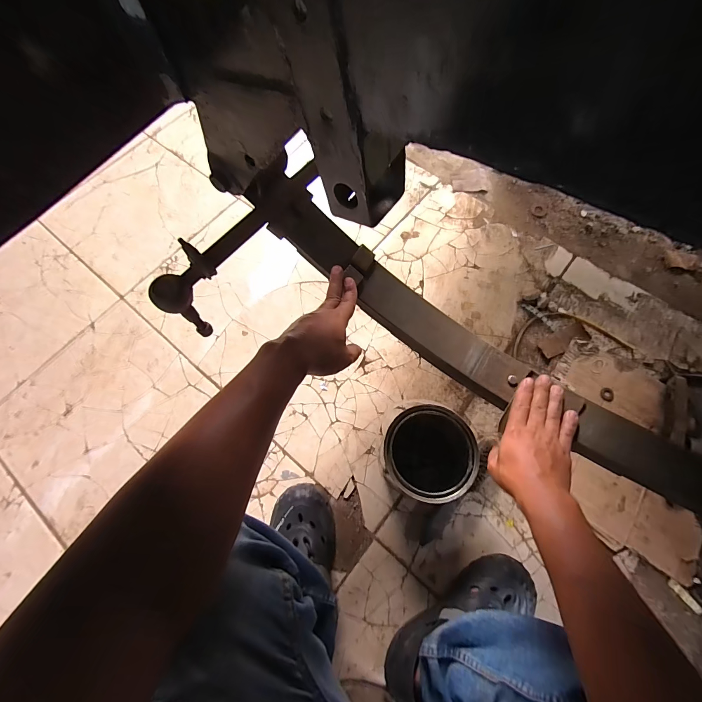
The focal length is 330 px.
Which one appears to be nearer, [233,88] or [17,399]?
[233,88]

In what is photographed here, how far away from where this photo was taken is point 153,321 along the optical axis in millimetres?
793

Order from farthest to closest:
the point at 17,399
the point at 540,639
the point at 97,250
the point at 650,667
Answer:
1. the point at 97,250
2. the point at 17,399
3. the point at 540,639
4. the point at 650,667

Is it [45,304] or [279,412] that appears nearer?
[279,412]

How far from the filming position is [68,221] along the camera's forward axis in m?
0.90

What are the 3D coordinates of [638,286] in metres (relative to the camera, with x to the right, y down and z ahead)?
(0.690, -0.154, 0.780)

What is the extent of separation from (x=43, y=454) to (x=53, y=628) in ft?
2.38

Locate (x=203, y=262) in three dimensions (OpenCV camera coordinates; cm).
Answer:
(-16.4, -9.7, 36.0)

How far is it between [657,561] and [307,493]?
0.65 metres

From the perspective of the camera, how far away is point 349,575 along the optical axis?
0.59 metres

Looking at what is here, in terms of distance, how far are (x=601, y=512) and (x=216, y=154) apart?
0.85 m

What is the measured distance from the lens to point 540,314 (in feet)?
2.47

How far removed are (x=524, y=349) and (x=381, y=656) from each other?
0.65 metres

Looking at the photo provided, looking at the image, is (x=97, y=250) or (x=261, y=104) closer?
(x=261, y=104)

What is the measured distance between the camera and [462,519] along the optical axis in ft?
2.04

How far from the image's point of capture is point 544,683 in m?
0.35

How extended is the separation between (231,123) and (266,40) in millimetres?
99

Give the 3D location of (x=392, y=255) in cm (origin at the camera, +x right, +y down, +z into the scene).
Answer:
(10.7, -24.6, 83.4)

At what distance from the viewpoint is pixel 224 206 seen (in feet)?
3.02

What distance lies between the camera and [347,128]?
0.23 metres

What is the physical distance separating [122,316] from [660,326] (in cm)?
124.4

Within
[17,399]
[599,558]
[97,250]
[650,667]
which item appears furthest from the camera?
[97,250]

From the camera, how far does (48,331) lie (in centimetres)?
81.3
